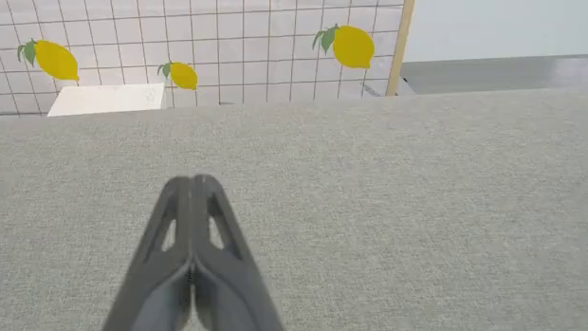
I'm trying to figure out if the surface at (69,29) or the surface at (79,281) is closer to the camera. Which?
The surface at (79,281)
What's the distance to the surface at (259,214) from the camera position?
31.3 centimeters
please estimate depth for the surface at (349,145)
38.6 centimeters
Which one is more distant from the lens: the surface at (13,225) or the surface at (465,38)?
The surface at (465,38)
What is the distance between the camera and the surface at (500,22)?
112.0 centimeters
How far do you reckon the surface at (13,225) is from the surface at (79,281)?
7.6 centimeters
